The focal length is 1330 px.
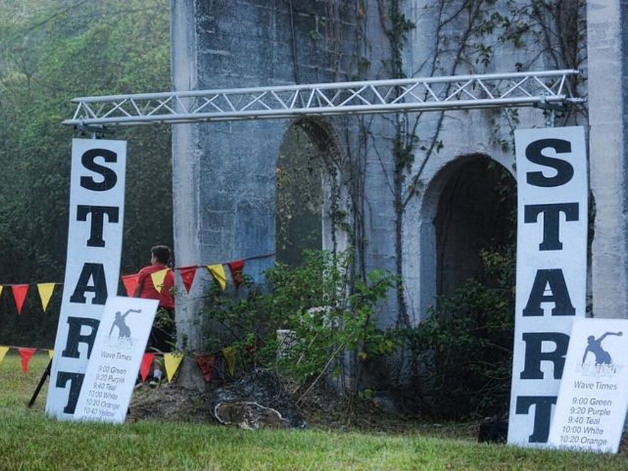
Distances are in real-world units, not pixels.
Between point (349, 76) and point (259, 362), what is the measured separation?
3747mm

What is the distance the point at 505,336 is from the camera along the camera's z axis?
15541 mm

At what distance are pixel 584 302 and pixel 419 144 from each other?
5.20 metres

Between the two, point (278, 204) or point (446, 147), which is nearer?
point (446, 147)

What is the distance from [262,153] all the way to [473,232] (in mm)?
3633

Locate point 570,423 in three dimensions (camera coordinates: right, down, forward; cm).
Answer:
(197, 144, 1021)

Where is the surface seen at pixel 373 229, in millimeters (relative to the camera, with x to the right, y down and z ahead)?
(693, -69, 15334)

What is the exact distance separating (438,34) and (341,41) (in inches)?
43.9

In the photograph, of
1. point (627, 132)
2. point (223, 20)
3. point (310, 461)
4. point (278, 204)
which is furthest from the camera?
point (278, 204)

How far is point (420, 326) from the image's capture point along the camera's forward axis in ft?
49.1

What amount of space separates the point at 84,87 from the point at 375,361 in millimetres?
14494

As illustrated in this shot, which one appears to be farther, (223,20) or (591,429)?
(223,20)

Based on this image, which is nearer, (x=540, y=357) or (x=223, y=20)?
(x=540, y=357)

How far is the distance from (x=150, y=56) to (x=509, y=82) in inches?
558

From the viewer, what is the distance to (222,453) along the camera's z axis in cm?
967

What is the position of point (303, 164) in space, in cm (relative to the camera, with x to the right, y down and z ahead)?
(-22, -153, 2859)

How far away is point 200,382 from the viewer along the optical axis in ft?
45.4

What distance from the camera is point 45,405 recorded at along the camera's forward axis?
12.9 metres

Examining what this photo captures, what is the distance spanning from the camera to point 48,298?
13765 mm

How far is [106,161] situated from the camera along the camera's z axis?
12.2 metres

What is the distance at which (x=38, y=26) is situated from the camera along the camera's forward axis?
98.2 ft

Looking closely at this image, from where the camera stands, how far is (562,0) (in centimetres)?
1411

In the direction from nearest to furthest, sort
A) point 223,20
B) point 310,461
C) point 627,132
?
point 310,461, point 627,132, point 223,20
